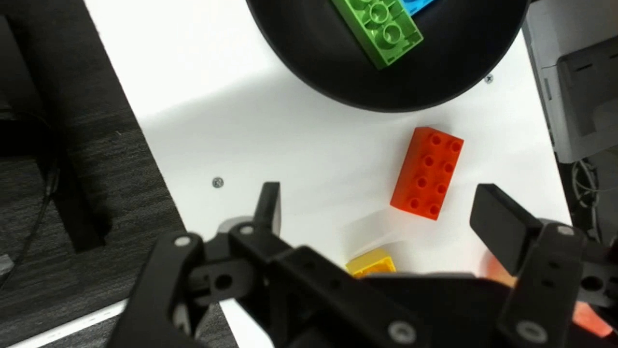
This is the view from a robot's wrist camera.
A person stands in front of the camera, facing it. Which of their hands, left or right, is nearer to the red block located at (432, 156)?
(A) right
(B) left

B

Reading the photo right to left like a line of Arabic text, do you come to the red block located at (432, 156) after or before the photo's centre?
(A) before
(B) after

A

